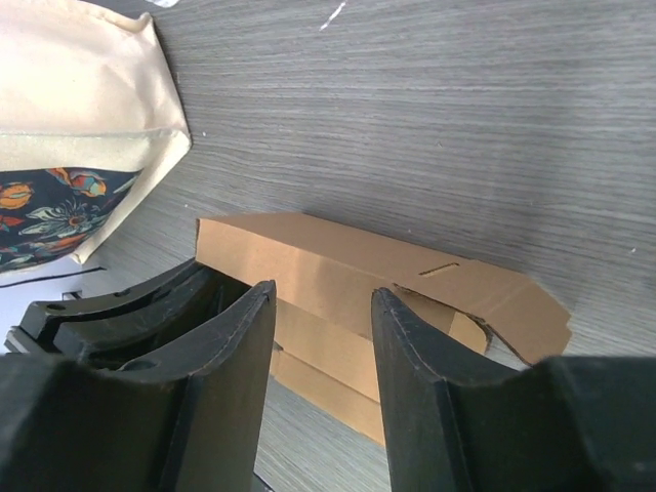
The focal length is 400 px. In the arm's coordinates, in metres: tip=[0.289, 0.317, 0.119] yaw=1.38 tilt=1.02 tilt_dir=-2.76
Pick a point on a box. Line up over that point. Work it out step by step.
Box: at (326, 267)
Where the gripper would land: (351, 287)
Gap right in the image ≈ -0.014 m
Gap up in the image ≈ 0.008 m
Image right, in the arm's axes = (cos(yaw), sin(yaw)) = (cos(1.38), sin(1.38)) = (0.190, 0.982)
Image up, in the arm's axes = (-sin(yaw), cos(yaw)) = (-0.982, 0.190)
Move = gap right × image right + gap up × image up = -0.014 × (0.190, 0.982) + 0.008 × (-0.982, 0.190) = (-0.011, -0.012) m
Goal = tip + move = (0.289, 0.317) + (-0.011, -0.012) = (0.278, 0.305) m
Length of the move = √((-0.011)² + (-0.012)²) = 0.016 m
Lined up before the move (within 0.02 m)? 0.016 < 0.02, so yes
